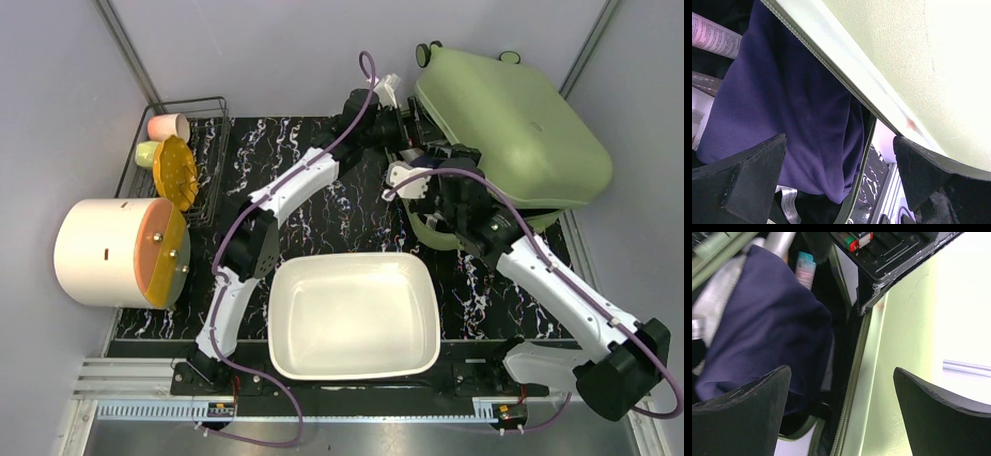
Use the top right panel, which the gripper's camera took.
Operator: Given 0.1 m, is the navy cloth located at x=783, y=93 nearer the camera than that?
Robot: No.
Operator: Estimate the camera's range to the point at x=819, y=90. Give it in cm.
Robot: It's about 34.5 cm away.
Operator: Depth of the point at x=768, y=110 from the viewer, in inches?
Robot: Approximately 9.7 in.
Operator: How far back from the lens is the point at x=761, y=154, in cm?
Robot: The depth is 10.4 cm.
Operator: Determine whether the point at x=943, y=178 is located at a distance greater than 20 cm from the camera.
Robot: No.
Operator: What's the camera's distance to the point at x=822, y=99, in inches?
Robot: Somewhere near 13.5 in.
